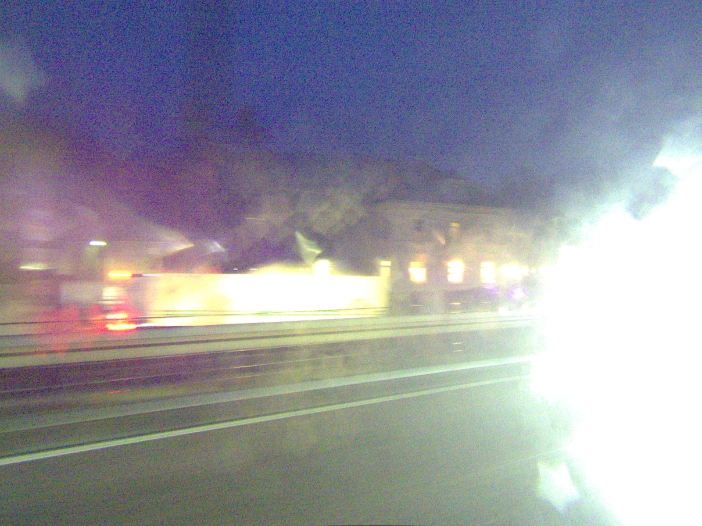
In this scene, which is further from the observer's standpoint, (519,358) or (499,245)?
(499,245)

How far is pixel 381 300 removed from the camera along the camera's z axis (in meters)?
26.9

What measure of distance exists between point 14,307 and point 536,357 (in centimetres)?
2667

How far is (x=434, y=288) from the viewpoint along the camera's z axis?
37685 mm

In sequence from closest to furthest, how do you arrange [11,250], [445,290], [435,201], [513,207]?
[11,250] < [445,290] < [435,201] < [513,207]

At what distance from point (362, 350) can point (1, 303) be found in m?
19.4

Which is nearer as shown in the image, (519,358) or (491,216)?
(519,358)

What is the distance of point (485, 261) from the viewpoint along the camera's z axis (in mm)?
45630

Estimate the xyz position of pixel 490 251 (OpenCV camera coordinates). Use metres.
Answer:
(14.98, -1.20, 45.28)

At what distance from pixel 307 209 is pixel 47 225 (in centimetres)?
1649

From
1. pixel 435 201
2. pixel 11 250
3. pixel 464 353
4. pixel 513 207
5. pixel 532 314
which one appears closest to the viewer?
pixel 464 353

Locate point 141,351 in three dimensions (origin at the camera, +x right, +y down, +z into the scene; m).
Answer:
(-11.52, 4.73, 24.63)

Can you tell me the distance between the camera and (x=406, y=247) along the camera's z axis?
41.5 metres

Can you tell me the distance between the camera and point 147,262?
982 inches

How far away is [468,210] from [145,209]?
30.4 metres

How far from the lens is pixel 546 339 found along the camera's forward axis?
871 centimetres

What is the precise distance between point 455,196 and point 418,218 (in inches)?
184

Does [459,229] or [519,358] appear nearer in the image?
[519,358]

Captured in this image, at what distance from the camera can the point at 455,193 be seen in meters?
43.7

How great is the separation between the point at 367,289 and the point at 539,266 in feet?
107

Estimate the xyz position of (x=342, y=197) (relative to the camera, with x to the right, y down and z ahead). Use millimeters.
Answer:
(-464, -3872, 26396)

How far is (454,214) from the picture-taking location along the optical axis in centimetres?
4329

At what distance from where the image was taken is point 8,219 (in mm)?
23725
